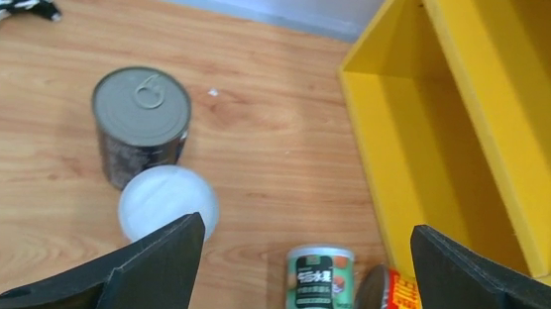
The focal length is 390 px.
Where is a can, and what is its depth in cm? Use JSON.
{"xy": [142, 109], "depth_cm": 30.8}
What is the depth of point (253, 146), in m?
0.46
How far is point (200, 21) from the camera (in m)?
0.50
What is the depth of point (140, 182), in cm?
26.7
